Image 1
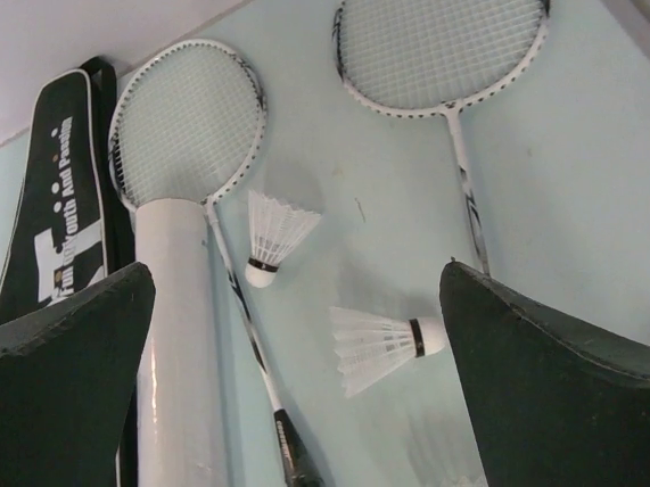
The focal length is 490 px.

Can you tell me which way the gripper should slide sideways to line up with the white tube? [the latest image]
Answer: Left
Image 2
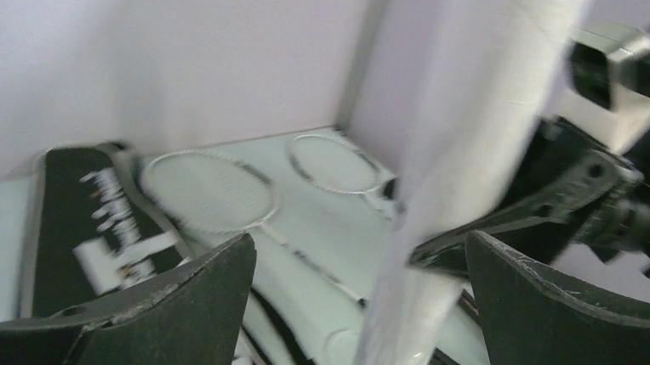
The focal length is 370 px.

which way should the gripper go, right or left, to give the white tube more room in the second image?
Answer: Left
